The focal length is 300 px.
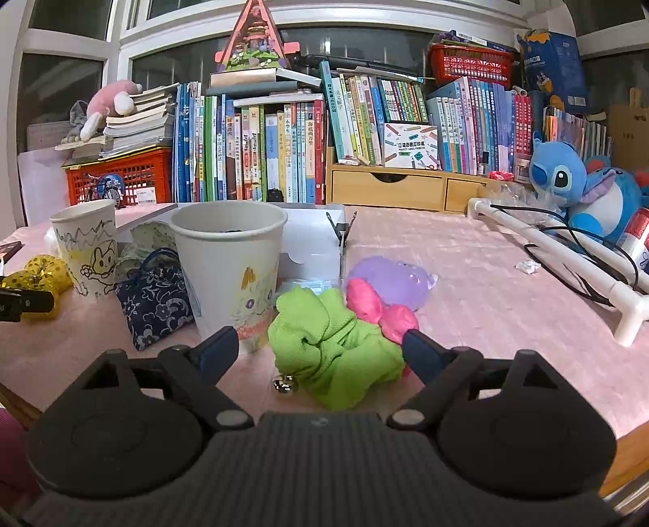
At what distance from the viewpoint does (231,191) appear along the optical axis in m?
0.683

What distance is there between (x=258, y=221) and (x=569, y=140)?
72.0 centimetres

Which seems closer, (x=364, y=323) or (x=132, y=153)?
(x=364, y=323)

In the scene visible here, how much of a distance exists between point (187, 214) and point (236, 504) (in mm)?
188

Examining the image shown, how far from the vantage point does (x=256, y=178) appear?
2.225ft

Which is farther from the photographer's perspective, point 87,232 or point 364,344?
point 87,232

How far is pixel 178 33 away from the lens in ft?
2.251

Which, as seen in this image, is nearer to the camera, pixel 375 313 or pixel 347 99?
pixel 375 313

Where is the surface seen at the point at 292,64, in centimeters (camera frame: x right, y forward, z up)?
(-6.9, 63.2, 47.4)

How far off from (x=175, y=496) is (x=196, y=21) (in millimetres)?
1071

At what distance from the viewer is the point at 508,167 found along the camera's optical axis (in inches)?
23.90

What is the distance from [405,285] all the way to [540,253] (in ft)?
1.020

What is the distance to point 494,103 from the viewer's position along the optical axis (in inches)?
21.97

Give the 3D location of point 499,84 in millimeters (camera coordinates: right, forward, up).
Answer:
(430, 547, 419)

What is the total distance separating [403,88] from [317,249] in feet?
1.606

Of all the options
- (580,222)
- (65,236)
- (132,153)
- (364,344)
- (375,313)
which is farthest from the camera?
(132,153)

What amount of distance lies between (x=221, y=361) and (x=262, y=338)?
98 mm

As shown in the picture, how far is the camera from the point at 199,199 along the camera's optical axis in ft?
2.206

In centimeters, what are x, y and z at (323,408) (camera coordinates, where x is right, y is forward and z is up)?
(0.2, 14.9, -8.1)

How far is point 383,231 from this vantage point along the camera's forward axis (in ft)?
1.515

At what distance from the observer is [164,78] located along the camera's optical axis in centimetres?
84.0

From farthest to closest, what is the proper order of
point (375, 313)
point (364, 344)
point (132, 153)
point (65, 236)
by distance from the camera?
point (132, 153), point (65, 236), point (375, 313), point (364, 344)

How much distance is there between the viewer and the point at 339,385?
0.463 ft
